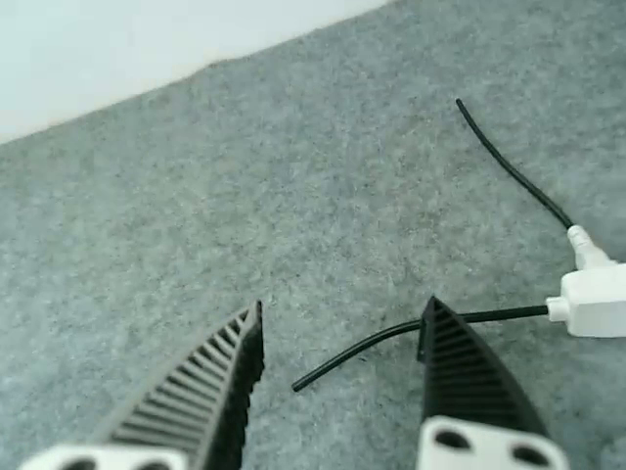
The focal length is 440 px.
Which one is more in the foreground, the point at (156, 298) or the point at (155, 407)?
The point at (155, 407).
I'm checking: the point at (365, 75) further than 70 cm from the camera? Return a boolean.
False
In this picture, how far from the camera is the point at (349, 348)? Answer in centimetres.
23.2 cm.
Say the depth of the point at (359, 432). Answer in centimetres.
21.0 cm.
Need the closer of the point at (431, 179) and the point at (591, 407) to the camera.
The point at (591, 407).
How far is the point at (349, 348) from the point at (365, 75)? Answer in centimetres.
24.4 cm.
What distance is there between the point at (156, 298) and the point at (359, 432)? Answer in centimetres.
16.1 cm.
